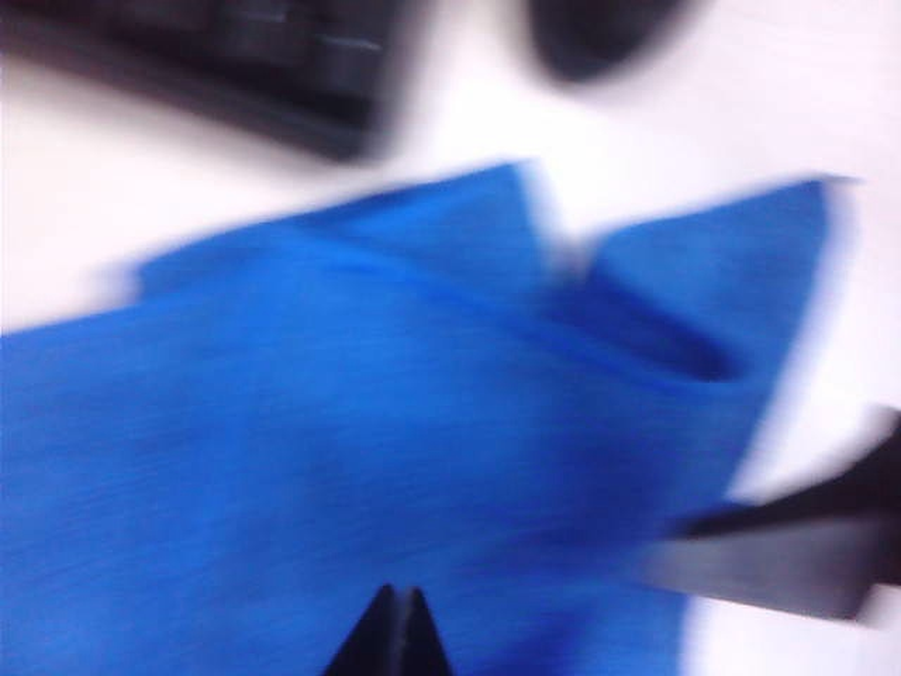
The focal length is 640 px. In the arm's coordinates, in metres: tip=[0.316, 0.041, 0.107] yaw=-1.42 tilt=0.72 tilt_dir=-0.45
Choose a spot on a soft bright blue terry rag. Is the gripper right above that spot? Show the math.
Soft bright blue terry rag: pixel (352, 397)
Going straight down, the gripper lands at: (291, 505)
Error right in the picture ≈ 0.014 m
Error up in the picture ≈ 0.027 m
Picture right, in the arm's axes = (cos(yaw), sin(yaw)) = (cos(-1.42), sin(-1.42)) = (0.150, -0.989)
Picture up, in the arm's axes = (-sin(yaw), cos(yaw)) = (0.989, 0.150)
Move = error right × picture right + error up × picture up = 0.014 × (0.150, -0.989) + 0.027 × (0.989, 0.150) = (0.029, -0.010) m
Goal = tip + move = (0.316, 0.041) + (0.029, -0.010) = (0.345, 0.031) m
Distance to move = √(0.029² + (-0.010)²) = 0.031 m
Lined up (within 0.02 m)? 0.031 ≥ 0.02, so no
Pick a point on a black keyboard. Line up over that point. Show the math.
Black keyboard: pixel (289, 69)
Going straight down, the gripper lands at: (291, 505)
Error right in the picture ≈ -0.012 m
Error up in the picture ≈ 0.096 m
Picture right, in the arm's axes = (cos(yaw), sin(yaw)) = (cos(-1.42), sin(-1.42)) = (0.150, -0.989)
Picture up, in the arm's axes = (-sin(yaw), cos(yaw)) = (0.989, 0.150)
Move = error right × picture right + error up × picture up = -0.012 × (0.150, -0.989) + 0.096 × (0.989, 0.150) = (0.093, 0.026) m
Goal = tip + move = (0.316, 0.041) + (0.093, 0.026) = (0.409, 0.067) m
Distance to move = √(0.093² + 0.026²) = 0.097 m
Lined up to begin with (within 0.02 m)? 0.097 ≥ 0.02, so no
